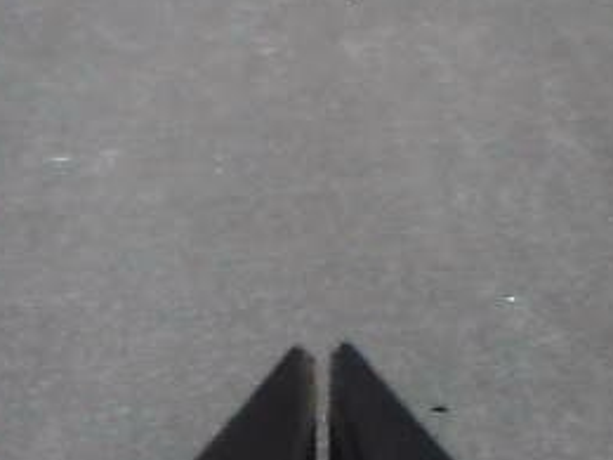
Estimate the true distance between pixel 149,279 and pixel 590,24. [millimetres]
Approx. 225 mm.
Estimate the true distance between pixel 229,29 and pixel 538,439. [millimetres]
Approx. 233 mm.
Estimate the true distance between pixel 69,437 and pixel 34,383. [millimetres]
Approx. 22 mm.
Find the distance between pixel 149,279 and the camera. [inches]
Approx. 12.5 in.
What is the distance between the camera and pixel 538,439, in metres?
Approx. 0.269 m.
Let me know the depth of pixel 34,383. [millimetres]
Approx. 286 mm.
